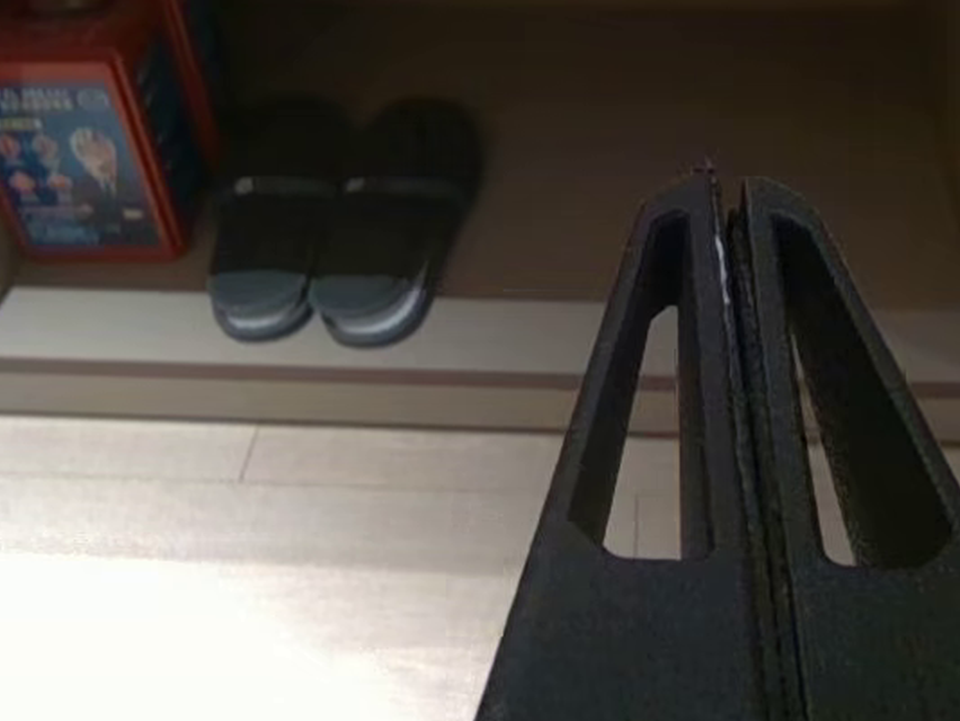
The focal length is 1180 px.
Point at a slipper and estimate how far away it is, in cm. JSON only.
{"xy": [407, 196], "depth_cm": 96.7}
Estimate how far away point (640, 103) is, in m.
1.090
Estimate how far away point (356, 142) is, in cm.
102.1
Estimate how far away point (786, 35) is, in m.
1.153
